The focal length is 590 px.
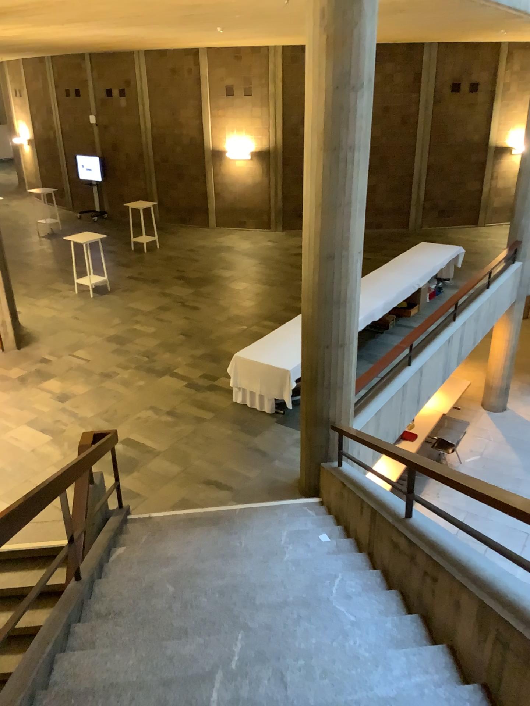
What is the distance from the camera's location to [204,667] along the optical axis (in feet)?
9.05

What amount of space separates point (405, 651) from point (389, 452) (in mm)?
1031

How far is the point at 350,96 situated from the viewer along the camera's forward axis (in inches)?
177

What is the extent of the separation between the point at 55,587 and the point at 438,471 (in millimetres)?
2316

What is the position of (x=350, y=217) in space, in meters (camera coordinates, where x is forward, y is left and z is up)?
(4.75, -0.70, 1.03)

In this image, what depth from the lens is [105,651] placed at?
296cm

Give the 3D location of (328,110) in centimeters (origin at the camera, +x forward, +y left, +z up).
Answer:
(452, -50, 180)

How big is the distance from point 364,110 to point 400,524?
3113 millimetres

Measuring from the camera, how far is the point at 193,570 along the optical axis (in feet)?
13.3

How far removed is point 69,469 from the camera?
334 centimetres

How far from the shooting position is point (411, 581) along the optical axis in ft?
10.8

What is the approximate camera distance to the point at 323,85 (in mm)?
4480

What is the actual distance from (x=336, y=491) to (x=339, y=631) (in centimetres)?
179

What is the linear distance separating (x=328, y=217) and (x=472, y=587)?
3.07 meters

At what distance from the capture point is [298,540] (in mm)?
4586

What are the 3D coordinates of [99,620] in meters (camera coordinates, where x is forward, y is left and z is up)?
(3.32, 0.93, -1.56)

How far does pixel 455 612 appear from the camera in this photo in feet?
8.93
